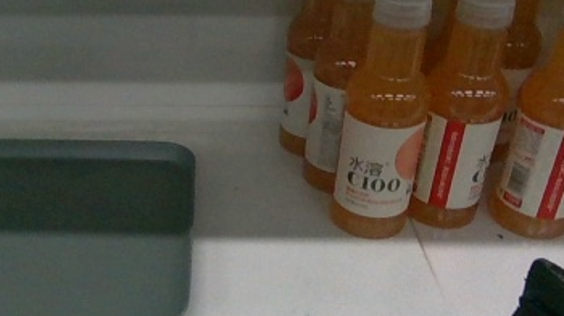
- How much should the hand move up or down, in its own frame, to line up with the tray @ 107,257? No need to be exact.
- down: 26 centimeters
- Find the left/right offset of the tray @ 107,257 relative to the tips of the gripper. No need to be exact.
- left: 8 centimeters
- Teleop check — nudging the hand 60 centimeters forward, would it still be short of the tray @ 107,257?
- no
